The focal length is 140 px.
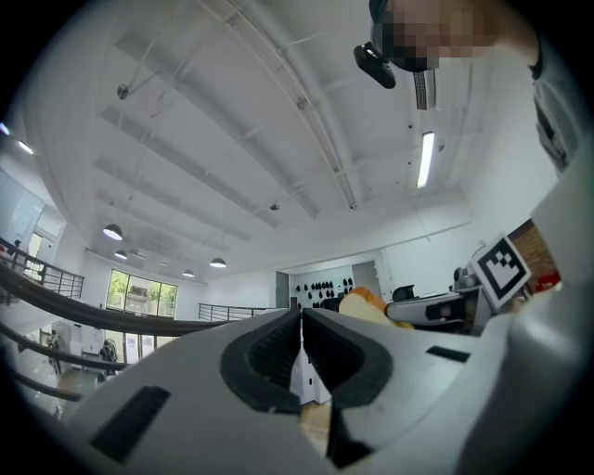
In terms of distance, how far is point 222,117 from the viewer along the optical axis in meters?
1.631

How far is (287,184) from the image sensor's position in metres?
3.084

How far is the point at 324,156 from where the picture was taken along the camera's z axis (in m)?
2.231

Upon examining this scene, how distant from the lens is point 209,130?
1804 millimetres

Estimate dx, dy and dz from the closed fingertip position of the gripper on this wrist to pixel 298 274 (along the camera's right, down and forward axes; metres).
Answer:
(-0.012, 1.496, 5.745)

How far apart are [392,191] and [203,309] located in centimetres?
855.9

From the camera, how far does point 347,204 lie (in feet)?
11.517

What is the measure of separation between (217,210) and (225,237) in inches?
56.19

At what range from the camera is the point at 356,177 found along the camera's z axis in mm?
2750

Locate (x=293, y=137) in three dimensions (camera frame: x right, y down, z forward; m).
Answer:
(-0.082, -1.742, 2.126)

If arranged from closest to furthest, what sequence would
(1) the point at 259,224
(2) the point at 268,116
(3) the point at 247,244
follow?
1. (2) the point at 268,116
2. (1) the point at 259,224
3. (3) the point at 247,244

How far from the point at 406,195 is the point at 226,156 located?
14.477 ft

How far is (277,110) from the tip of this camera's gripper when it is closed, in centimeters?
256.0

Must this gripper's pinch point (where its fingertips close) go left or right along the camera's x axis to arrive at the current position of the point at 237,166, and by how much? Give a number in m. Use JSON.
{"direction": "left", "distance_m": 1.278}

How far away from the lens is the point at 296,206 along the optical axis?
387.2cm

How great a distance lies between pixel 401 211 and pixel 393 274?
5.440ft

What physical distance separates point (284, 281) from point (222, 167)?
421.1 cm

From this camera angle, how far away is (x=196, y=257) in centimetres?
556.5

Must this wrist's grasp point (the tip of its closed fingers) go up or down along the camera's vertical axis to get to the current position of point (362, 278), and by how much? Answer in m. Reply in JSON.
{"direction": "down", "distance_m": 1.451}

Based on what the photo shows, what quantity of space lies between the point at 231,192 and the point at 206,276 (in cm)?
527.0

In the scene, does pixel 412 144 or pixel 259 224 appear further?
pixel 259 224

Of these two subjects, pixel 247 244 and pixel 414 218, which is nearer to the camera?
pixel 414 218

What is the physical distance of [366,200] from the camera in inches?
140.89

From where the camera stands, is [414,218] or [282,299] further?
[282,299]

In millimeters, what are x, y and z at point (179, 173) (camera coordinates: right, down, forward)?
(-2636, -1445, 2390)

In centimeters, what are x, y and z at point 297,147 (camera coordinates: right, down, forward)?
(-1.9, -165.4, 231.0)

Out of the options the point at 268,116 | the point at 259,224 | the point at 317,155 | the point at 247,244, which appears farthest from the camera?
the point at 247,244
